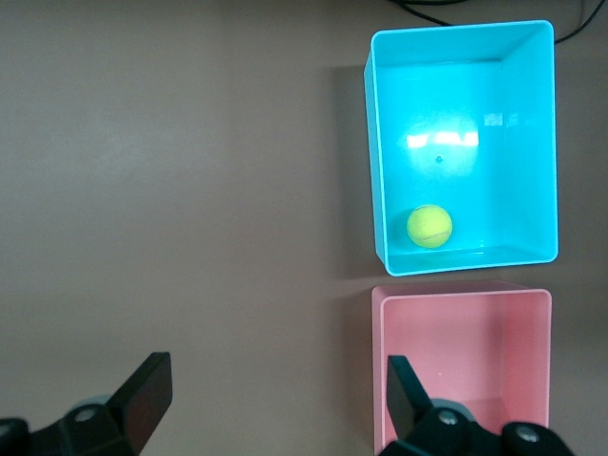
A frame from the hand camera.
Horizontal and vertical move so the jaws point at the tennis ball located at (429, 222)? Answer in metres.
0.195 m to the right and 0.026 m up, roughly.
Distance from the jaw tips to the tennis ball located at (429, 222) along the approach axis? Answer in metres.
Looks like 0.379 m.
